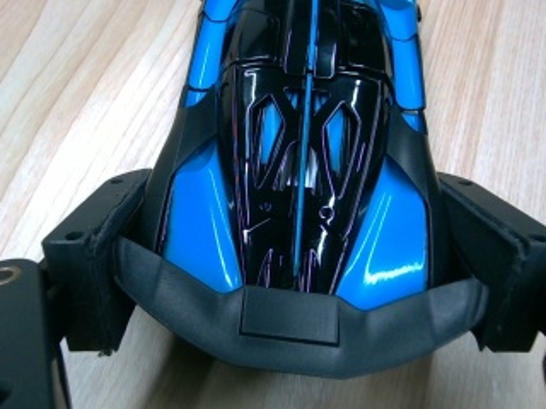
- the car at pixel [299, 162] z-depth: 0.08 meters
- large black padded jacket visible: false
